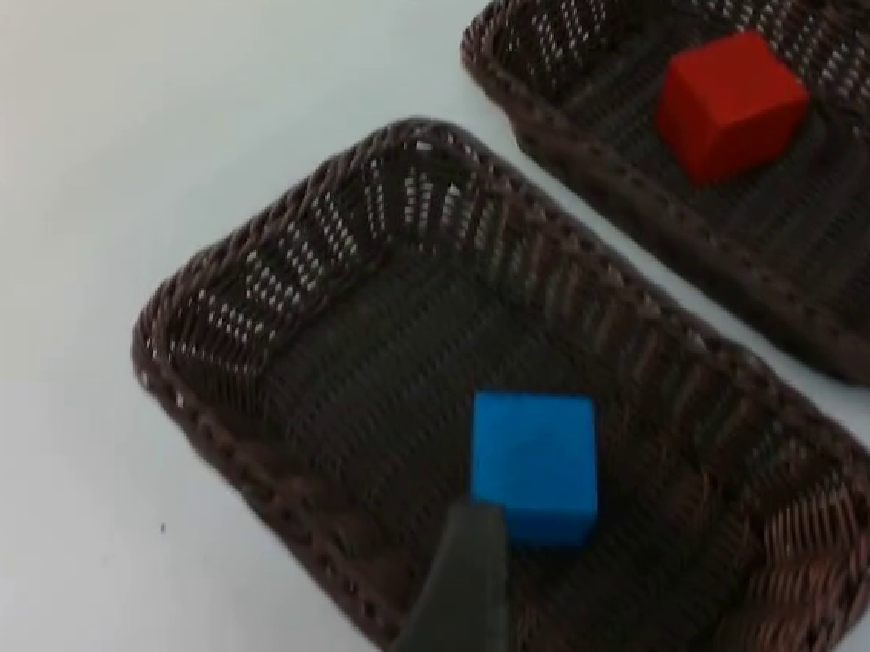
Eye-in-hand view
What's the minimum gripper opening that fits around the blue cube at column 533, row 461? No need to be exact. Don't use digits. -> Forty-nine millimetres
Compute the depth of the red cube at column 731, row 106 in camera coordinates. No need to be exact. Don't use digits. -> Four hundred fifty-two millimetres
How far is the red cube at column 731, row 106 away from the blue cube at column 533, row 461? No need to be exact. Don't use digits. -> Two hundred six millimetres
